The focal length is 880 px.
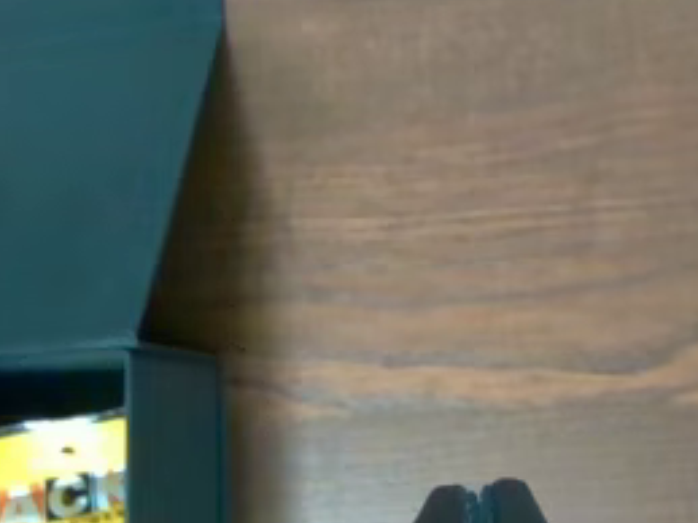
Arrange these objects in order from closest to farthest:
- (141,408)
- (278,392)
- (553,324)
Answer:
(141,408) < (553,324) < (278,392)

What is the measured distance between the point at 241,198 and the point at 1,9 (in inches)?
6.71

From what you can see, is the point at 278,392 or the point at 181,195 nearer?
the point at 278,392

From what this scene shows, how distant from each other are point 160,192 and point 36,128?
87 mm

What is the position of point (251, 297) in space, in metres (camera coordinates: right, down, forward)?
(-0.043, 0.016, 0.411)

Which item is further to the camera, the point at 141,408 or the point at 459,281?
the point at 459,281

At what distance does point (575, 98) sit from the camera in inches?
15.20

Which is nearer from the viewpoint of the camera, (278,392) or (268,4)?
(278,392)

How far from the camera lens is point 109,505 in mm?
371

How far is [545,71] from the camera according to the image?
1.286 ft

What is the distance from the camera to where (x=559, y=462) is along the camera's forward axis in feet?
1.188

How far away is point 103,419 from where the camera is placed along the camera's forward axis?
1.248 ft

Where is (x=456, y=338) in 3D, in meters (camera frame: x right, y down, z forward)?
(0.048, 0.033, 0.383)

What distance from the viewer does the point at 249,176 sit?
42.2cm

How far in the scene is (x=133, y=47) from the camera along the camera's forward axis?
43.7cm

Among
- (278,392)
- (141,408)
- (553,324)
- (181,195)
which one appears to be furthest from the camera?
(181,195)

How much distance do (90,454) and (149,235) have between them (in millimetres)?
96

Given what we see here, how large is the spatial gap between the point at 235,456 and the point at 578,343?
0.159 meters

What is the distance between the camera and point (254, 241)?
41.6cm

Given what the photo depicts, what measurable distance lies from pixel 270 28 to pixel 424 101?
0.087 metres

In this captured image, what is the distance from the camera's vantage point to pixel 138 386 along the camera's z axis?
33.5cm

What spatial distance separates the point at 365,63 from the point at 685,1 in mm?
152

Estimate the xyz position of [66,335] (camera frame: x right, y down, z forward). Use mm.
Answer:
(-102, 27, 339)
